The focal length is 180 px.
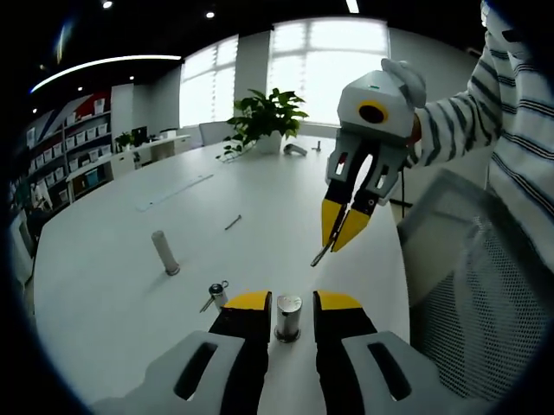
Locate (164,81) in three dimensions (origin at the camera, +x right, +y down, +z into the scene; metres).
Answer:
(-3.257, -3.401, 3.012)

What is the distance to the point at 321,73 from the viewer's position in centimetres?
196.7

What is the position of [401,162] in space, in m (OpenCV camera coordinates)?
(0.112, -0.050, 0.155)

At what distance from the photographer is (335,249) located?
0.564 ft

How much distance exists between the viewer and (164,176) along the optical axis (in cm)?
59.5

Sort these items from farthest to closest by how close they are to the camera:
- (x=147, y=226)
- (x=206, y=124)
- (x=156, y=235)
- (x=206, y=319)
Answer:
(x=206, y=124) > (x=147, y=226) > (x=156, y=235) > (x=206, y=319)

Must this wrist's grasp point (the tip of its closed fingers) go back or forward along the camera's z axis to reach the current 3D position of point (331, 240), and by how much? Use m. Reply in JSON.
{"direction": "forward", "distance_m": 0.061}

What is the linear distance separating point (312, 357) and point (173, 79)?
204.56 inches

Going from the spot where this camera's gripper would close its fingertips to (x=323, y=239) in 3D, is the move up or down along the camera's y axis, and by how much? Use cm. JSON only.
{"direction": "up", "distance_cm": 3.2}

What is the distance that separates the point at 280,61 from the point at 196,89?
1991 mm

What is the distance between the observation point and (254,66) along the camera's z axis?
2.171 meters

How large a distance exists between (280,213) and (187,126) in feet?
13.614

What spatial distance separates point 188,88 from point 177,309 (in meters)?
4.466

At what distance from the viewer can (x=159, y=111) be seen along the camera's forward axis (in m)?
3.449

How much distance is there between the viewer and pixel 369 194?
0.164 meters

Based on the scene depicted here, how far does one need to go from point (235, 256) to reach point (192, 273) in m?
0.070

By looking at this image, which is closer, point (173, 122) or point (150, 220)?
point (150, 220)

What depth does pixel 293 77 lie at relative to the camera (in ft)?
7.004

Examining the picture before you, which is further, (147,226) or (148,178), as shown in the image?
(148,178)

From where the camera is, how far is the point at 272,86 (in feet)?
7.555

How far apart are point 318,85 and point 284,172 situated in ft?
7.229

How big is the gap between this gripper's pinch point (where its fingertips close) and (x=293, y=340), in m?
0.079

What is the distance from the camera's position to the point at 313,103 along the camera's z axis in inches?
87.82

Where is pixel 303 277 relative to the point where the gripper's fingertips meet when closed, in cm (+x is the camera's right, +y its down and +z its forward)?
(1.5, 2.8, 11.8)

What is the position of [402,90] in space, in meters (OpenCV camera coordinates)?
(0.096, -0.104, 0.109)

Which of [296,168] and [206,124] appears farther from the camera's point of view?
[206,124]

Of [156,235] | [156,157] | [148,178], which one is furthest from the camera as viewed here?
[156,157]
